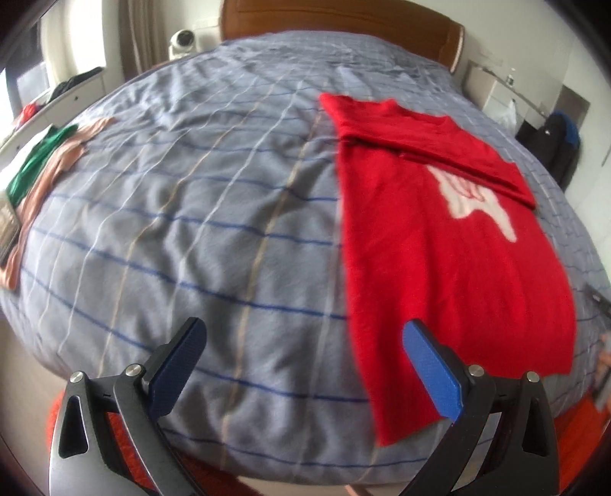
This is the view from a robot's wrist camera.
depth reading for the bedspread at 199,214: 0.17m.
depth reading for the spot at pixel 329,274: 0.15m.
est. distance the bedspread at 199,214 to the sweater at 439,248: 0.19m.
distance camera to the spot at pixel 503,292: 0.15m.
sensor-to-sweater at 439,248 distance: 0.17m.
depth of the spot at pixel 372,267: 0.16m.
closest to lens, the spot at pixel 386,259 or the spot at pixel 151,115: The spot at pixel 386,259.
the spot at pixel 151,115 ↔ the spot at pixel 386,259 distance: 0.42m.
